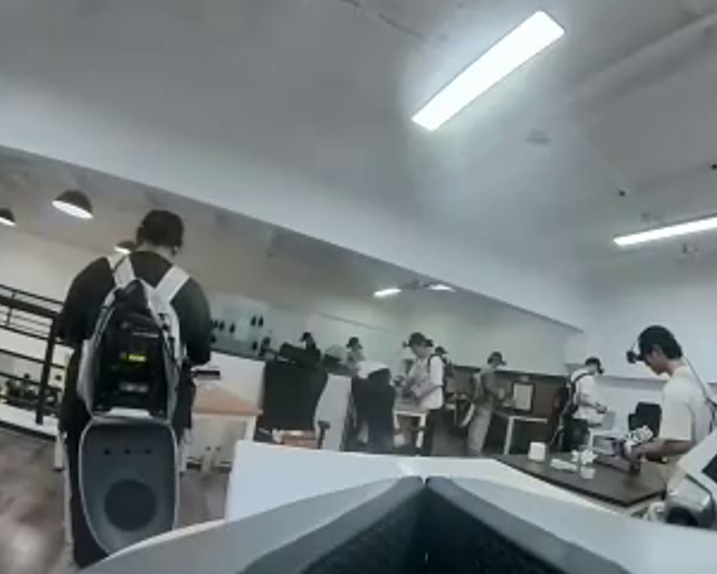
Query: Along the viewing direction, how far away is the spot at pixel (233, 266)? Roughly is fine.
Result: approx. 7.0 metres
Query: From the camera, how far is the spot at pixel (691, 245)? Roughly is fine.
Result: approx. 3.5 metres
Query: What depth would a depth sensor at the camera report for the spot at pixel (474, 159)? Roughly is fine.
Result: approx. 3.8 metres
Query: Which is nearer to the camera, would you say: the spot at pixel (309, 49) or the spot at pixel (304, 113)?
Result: the spot at pixel (309, 49)
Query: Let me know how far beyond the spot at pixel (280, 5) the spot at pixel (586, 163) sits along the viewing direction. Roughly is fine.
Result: approx. 0.6 metres
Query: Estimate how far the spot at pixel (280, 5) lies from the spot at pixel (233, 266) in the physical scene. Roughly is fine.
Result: approx. 5.1 metres
